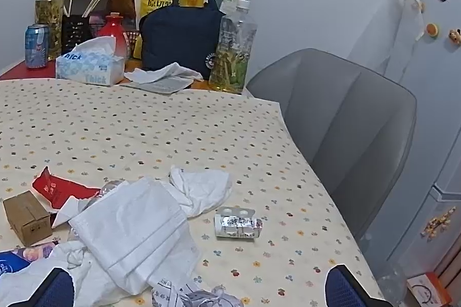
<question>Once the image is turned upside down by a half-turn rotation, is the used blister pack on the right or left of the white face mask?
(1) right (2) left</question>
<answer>2</answer>
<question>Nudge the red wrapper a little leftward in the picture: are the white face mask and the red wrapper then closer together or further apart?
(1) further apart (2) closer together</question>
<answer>1</answer>
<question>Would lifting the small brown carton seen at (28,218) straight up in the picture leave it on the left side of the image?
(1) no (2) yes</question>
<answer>2</answer>
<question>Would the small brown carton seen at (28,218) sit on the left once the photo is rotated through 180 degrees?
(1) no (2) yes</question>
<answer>1</answer>
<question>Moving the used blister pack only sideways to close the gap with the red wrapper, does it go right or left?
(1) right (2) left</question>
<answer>2</answer>
